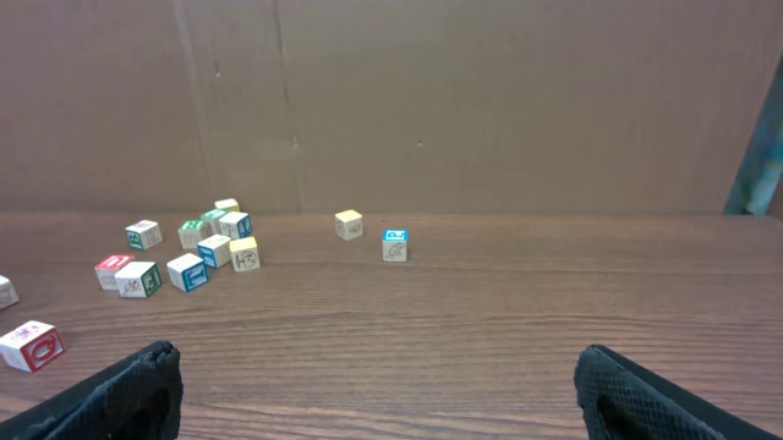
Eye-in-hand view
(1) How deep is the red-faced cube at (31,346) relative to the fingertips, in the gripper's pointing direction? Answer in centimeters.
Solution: 19.0 centimeters
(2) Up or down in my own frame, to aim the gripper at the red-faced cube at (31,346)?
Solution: Down
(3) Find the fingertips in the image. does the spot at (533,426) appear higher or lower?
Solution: Lower
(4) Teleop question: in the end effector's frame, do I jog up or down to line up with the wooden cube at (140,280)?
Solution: Down
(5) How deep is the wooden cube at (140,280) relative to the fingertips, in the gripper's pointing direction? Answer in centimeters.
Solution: 29.4 centimeters
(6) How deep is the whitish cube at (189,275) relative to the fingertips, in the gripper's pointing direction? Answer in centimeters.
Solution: 31.2 centimeters
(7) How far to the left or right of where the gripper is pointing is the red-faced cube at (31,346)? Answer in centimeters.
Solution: 31.1 centimeters left
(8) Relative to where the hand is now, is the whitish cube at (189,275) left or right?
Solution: Left
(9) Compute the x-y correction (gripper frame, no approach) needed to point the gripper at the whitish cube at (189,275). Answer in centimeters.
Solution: 23.1 centimeters left, 17.7 centimeters down
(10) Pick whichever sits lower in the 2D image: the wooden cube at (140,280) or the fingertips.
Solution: The fingertips
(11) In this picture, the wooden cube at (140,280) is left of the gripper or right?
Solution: Left
